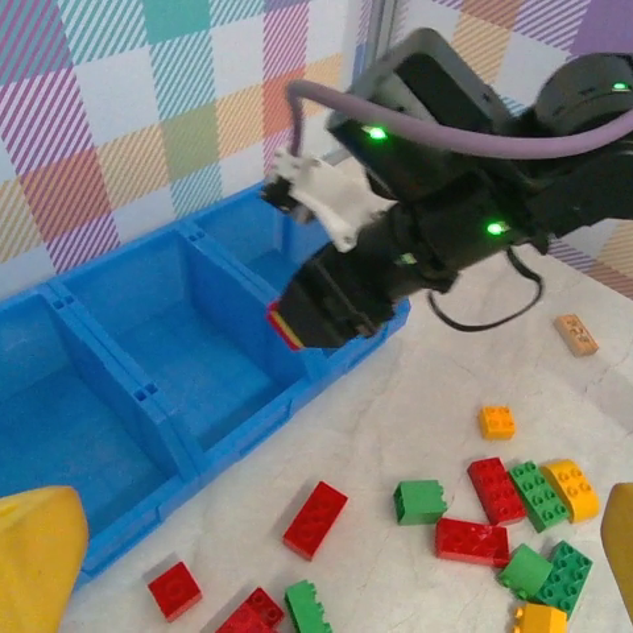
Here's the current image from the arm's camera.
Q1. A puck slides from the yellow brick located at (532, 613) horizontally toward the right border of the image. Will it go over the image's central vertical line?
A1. No.

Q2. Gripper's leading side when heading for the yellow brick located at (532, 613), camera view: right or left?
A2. Right.

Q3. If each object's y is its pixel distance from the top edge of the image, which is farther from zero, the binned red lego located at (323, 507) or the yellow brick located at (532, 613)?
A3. The yellow brick.

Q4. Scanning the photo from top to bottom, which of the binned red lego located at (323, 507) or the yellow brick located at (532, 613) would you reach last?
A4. The yellow brick.

